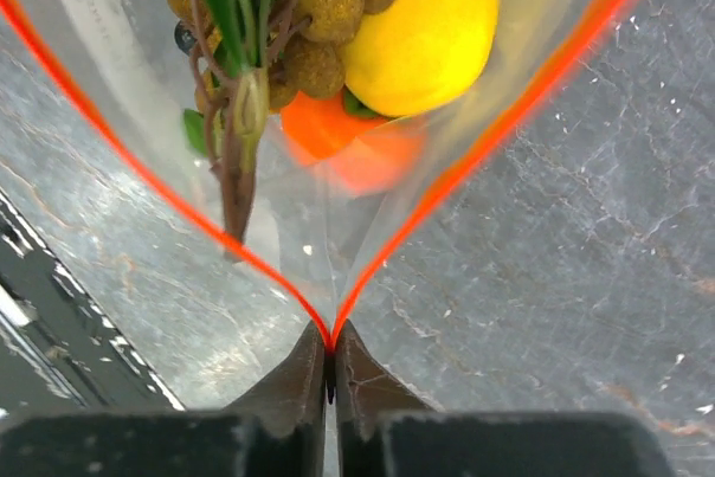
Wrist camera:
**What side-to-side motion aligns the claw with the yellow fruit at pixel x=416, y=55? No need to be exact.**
Right by 3 centimeters.

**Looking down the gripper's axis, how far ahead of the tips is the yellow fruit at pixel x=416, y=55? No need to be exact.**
9 centimeters.

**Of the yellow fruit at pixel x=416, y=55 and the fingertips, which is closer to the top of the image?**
The yellow fruit at pixel x=416, y=55.

